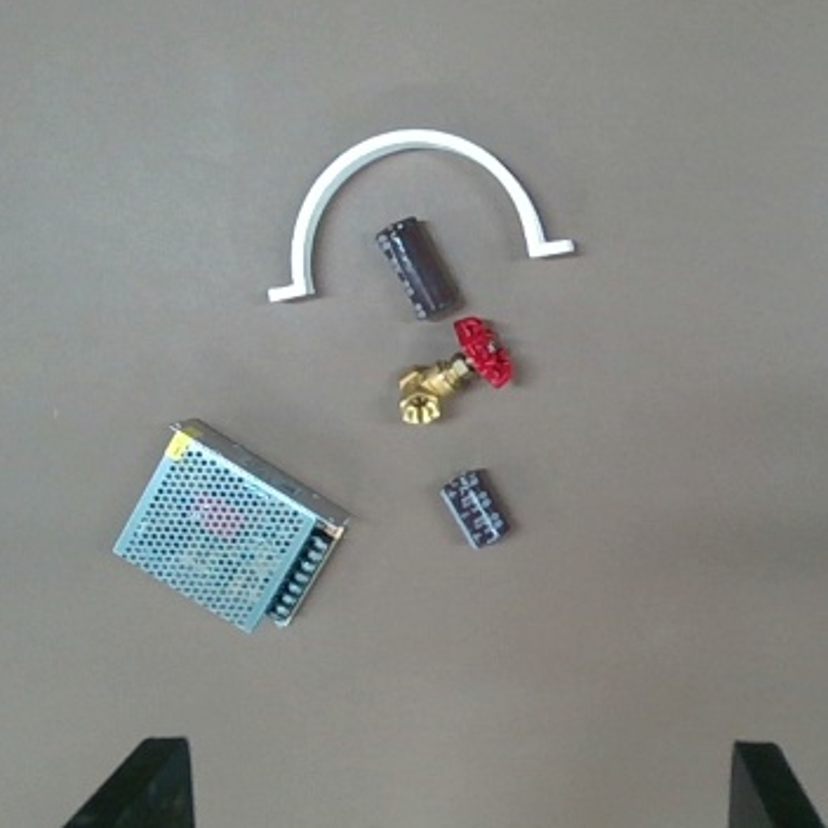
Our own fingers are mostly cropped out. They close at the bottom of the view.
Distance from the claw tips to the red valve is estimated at 426 mm.
